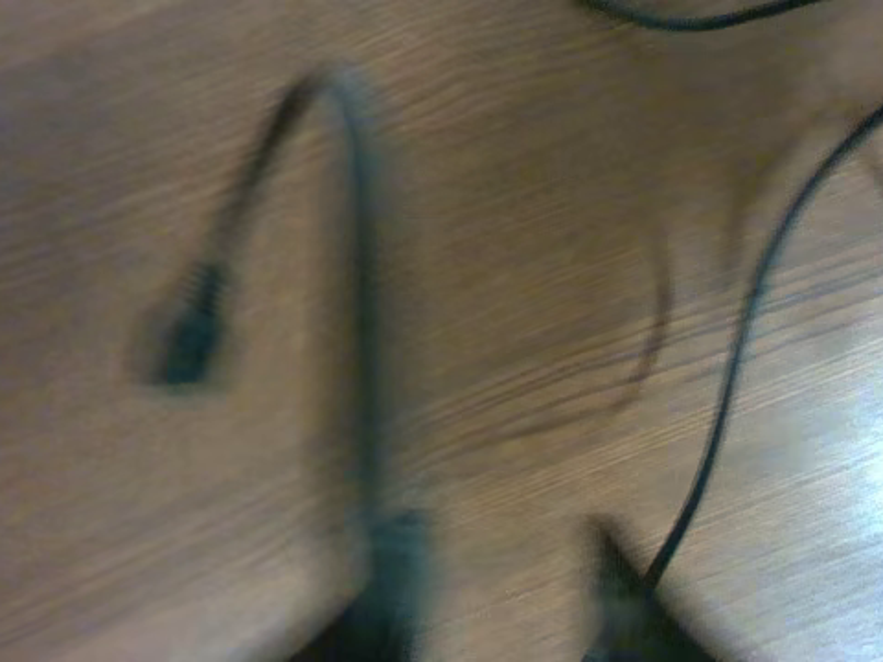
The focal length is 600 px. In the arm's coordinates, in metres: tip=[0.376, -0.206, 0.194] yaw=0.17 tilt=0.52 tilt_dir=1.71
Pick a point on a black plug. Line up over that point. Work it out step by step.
Black plug: pixel (195, 331)
Going straight down, the gripper lands at: (513, 424)
Gap right in the picture ~ -0.158 m
Gap up in the picture ~ 0.043 m
Picture right, in the arm's axes = (cos(yaw), sin(yaw)) = (cos(0.17), sin(0.17)) = (0.986, 0.169)
Picture up, in the arm's axes = (-sin(yaw), cos(yaw)) = (-0.169, 0.986)
Move = gap right * picture right + gap up * picture up = -0.158 * (0.986, 0.169) + 0.043 * (-0.169, 0.986) = (-0.163, 0.016) m
New position = tip + move = (0.376, -0.206) + (-0.163, 0.016) = (0.213, -0.190) m
Length of the move = sqrt((-0.163)**2 + 0.016**2) = 0.164 m
Lined up to begin with (within 0.02 m)? 0.164 >= 0.02, so no
